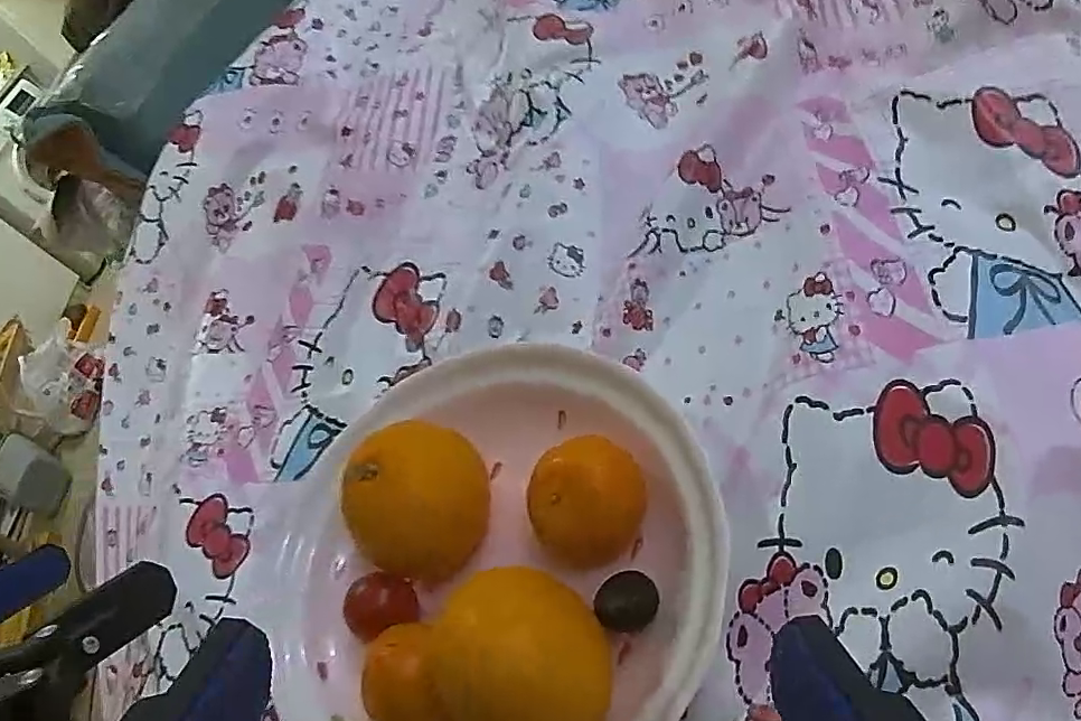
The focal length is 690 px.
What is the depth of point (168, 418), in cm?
43.2
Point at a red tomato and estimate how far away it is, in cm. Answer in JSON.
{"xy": [382, 600], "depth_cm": 26.3}
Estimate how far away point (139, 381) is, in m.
0.45
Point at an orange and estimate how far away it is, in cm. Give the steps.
Location: (413, 484)
Endpoints: (394, 573), (436, 424)
Apparent size = √((436 − 394)² + (573 − 424)²) = 155 px
Physical size ≈ 6.0 cm
Depth = focal length × physical size ÷ apparent size = 690 × 6.0 ÷ 155 = 26.7 cm
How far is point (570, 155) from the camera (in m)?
0.34
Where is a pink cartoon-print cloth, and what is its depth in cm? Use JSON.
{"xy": [997, 170], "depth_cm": 21.8}
